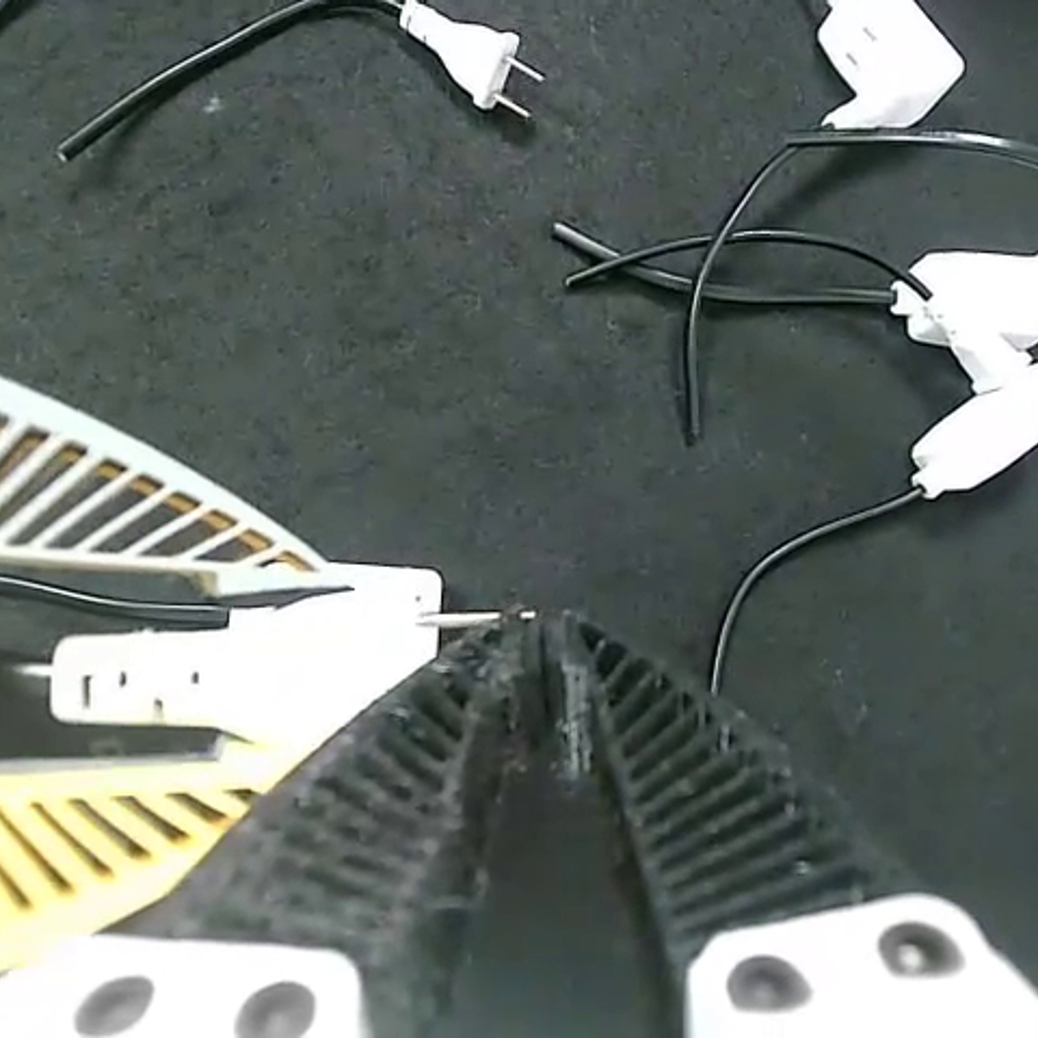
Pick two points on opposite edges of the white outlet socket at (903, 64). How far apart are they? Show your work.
True size: about 4.7 cm
Endpoints: (833, 64), (965, 64)
Apparent size = 965 - 833 = 132 px
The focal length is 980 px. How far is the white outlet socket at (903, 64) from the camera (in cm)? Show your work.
Distance from the camera = focal length * true size / apparent size = 980 * 4.7 / 132 = 34.9 cm
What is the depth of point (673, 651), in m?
0.313
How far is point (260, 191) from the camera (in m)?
0.311
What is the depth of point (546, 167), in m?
0.338
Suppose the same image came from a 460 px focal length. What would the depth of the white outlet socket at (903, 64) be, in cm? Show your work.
Distance from the camera = focal length * true size / apparent size = 460 * 4.7 / 132 = 16.4 cm
